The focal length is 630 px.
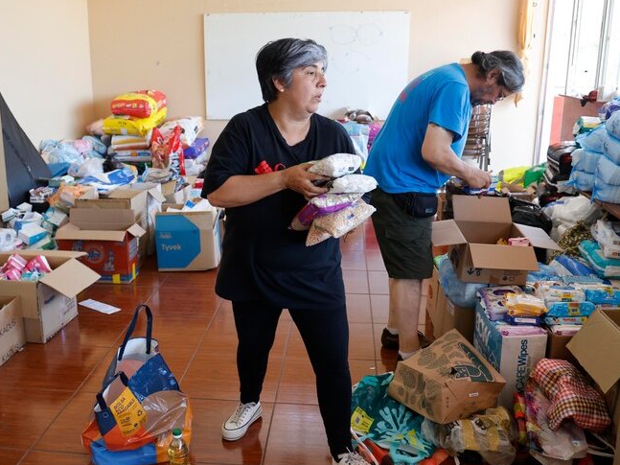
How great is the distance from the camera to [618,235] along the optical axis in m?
2.64

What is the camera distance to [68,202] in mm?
4203

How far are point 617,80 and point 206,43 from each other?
3818 mm

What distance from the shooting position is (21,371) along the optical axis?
2.70m

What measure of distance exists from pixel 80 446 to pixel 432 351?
4.35 feet

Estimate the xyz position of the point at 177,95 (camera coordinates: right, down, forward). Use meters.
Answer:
(-1.40, -1.45, 6.58)

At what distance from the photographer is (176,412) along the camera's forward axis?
85.5 inches

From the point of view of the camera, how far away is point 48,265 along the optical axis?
10.5 feet

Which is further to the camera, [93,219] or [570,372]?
[93,219]

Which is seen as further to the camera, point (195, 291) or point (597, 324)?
point (195, 291)

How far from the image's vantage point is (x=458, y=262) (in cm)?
266

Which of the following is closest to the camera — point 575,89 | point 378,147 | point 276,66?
point 276,66

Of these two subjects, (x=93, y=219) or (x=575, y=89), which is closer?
(x=93, y=219)

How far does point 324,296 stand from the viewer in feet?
6.10

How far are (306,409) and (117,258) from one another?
190cm

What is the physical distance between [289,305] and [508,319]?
0.95 meters

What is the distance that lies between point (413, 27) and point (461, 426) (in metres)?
5.00

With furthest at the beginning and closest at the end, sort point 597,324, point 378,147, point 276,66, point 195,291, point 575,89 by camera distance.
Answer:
1. point 575,89
2. point 195,291
3. point 378,147
4. point 597,324
5. point 276,66

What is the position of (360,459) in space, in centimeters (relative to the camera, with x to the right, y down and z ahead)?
(16, 73, 201)

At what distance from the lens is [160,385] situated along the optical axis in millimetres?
2196

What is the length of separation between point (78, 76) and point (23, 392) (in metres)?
4.44

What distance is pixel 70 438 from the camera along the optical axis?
224 centimetres

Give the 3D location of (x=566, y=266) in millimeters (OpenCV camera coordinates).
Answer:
(1125, 147, 2805)
